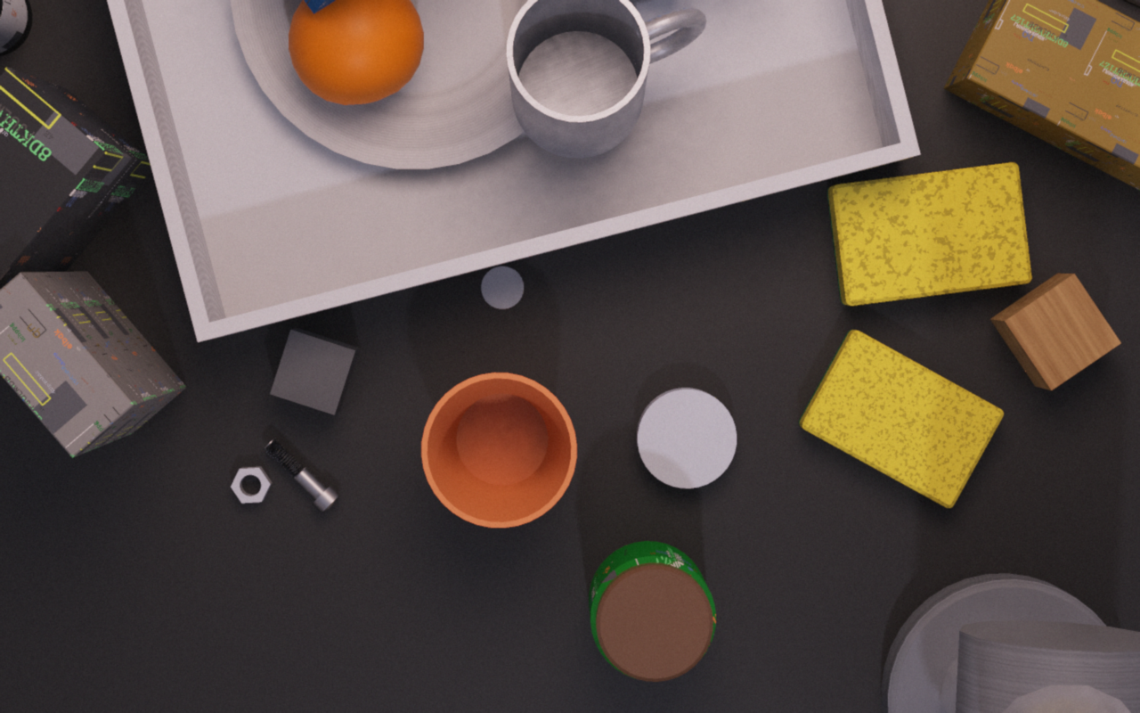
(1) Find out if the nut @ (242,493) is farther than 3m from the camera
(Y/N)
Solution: N
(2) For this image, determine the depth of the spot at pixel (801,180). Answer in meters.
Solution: 1.35m
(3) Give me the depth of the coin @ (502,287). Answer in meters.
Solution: 1.42m
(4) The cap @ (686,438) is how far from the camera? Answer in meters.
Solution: 1.41m
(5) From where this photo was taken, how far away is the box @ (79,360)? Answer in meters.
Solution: 1.24m
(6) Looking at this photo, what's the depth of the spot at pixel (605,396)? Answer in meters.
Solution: 1.43m
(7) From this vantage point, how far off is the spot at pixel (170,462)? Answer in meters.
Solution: 1.43m
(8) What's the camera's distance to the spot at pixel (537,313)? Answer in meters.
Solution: 1.43m
